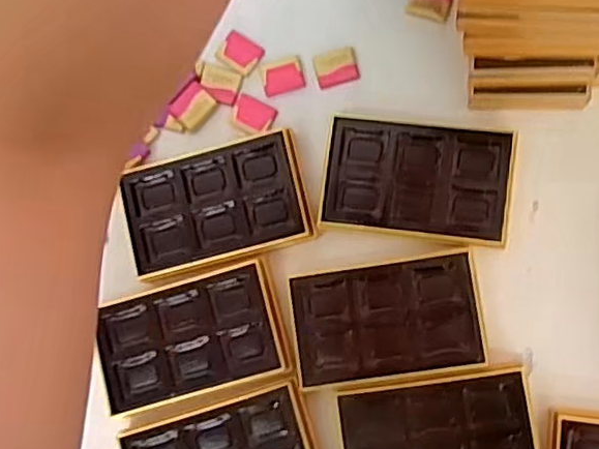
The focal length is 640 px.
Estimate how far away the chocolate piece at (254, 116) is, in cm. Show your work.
Endpoints: (232, 106), (274, 125)
Actual size ≈ 4.3 cm
Apparent size = √((274 − 232)² + (125 − 106)²) = 46 px
Depth = focal length × actual size / apparent size = 640 × 4.3 / 46 = 59.8 cm
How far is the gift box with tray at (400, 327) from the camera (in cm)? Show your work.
Endpoints: (294, 333), (478, 305)
Actual size ≈ 16.5 cm
Apparent size = √((478 − 294)² + (333 − 305)²) = 186 px
Depth = focal length × actual size / apparent size = 640 × 16.5 / 186 = 56.8 cm
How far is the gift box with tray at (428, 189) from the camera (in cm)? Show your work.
Endpoints: (326, 168), (510, 190)
Actual size ≈ 16.6 cm
Apparent size = √((510 − 326)² + (190 − 168)²) = 185 px
Depth = focal length × actual size / apparent size = 640 × 16.6 / 185 = 57.4 cm
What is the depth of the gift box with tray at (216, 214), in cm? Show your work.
Endpoints: (127, 228), (301, 180)
Actual size ≈ 16.6 cm
Apparent size = √((301 − 127)² + (228 − 180)²) = 180 px
Depth = focal length × actual size / apparent size = 640 × 16.6 / 180 = 59.0 cm
